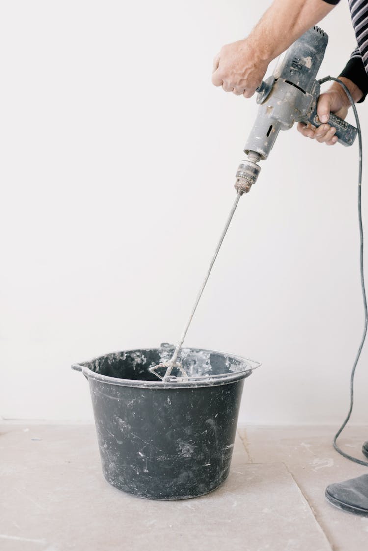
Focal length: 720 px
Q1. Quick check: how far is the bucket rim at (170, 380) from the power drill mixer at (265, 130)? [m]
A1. 0.55

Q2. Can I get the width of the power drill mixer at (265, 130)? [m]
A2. 0.20

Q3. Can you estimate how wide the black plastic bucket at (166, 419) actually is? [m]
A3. 0.30

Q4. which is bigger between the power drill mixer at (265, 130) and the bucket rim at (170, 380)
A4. power drill mixer

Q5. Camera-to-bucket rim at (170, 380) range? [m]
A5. 1.42

